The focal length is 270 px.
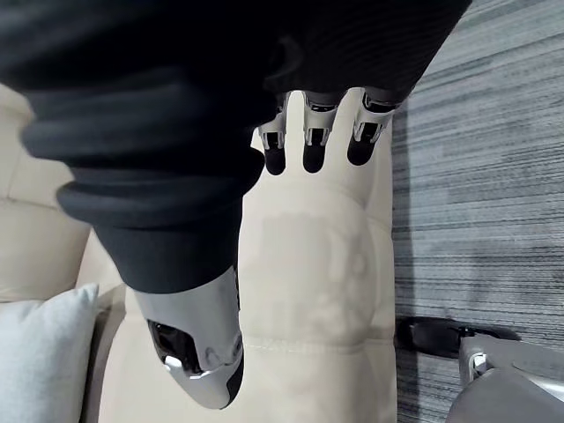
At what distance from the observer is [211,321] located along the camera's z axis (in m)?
0.069

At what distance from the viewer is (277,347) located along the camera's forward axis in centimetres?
26.6

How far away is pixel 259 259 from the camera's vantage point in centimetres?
29.4

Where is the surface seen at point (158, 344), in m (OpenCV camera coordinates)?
(-0.031, 0.033, 0.071)

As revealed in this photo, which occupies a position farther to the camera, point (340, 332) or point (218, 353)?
point (340, 332)

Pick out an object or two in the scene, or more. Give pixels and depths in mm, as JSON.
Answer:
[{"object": "grey cushion", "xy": [34, 369], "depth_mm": 385}]

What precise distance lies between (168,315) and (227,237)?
0.078 feet

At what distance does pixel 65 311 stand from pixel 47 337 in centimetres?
4.1

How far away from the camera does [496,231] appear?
1.730 ft

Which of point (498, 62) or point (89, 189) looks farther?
point (498, 62)

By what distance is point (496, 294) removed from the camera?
1.637 ft

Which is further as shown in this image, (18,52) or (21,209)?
(21,209)

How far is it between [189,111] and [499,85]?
0.823m

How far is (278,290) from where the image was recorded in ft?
0.930

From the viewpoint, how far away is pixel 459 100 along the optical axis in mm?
637

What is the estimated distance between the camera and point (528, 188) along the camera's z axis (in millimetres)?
520

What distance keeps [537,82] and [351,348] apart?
0.716 meters

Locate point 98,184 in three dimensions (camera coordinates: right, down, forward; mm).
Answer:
(-34, -7, 52)
